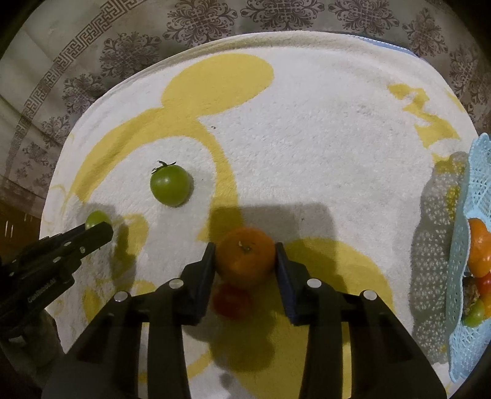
### If this photo were mirrored by mistake, on which side of the orange at pixel (246, 254) would the green fruit at pixel (169, 180) appear, right or left?
right

### If someone named the wrong side of the orange at pixel (246, 254) for the green fruit at pixel (169, 180) from the camera's view, which side would the error say: right or left?
right

